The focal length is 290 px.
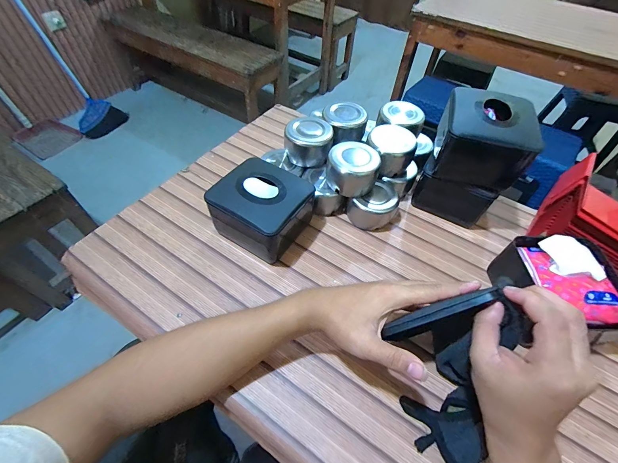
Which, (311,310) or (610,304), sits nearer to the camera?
(311,310)

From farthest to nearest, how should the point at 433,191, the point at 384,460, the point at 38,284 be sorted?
the point at 38,284, the point at 433,191, the point at 384,460

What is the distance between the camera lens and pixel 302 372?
0.356 meters

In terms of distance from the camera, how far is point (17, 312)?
3.506 feet

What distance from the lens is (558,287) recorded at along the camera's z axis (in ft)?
1.189

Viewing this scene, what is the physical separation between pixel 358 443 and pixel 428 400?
0.314 feet

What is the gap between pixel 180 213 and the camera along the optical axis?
19.33 inches

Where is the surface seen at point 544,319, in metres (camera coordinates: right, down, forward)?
(0.180, 0.068, 0.223)

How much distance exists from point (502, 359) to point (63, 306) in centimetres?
145.5

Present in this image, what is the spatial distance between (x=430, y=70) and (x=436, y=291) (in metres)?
1.882

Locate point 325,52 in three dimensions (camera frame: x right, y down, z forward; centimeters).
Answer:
(11.3, -123.1, 199.7)

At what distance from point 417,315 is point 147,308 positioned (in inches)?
13.55

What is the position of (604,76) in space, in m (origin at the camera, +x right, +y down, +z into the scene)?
(1.067, -0.559, 1.047)

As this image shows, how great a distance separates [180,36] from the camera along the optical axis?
1.952m

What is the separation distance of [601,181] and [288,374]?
187.6 cm

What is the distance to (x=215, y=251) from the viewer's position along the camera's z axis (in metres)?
0.454

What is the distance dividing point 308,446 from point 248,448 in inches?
28.77

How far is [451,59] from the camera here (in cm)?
160.0

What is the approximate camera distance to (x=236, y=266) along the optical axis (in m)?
0.440

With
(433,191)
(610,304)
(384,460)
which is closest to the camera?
(384,460)

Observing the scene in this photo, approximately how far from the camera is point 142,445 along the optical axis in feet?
1.406

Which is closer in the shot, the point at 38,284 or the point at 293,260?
the point at 293,260

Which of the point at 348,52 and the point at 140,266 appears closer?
the point at 140,266
